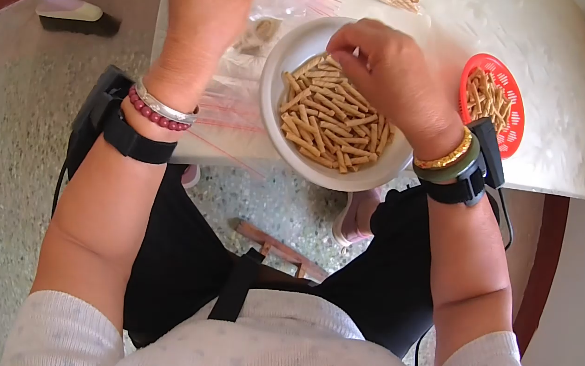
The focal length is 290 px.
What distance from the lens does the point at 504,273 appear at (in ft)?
0.78

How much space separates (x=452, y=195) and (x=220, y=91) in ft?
0.94

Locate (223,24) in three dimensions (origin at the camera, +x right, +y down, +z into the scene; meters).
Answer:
(-0.043, -0.108, 0.169)

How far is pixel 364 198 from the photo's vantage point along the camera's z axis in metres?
0.74

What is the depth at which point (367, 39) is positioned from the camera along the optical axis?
21.5 centimetres

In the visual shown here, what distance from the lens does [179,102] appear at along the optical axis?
0.19m

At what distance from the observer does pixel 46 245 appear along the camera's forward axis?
187mm

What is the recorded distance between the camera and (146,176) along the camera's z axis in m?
0.22

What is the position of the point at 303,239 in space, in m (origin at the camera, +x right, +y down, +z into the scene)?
(0.032, 0.164, 0.828)

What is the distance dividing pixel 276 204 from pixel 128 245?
0.58m

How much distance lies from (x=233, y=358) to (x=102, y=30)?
94.4 cm

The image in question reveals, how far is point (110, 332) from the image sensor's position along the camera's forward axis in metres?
0.17

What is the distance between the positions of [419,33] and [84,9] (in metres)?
0.85

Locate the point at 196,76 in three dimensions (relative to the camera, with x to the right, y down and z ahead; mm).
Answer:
(-66, -77, 185)

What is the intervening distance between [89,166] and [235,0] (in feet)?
0.58

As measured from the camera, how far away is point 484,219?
0.754 ft

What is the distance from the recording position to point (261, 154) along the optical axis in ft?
1.18
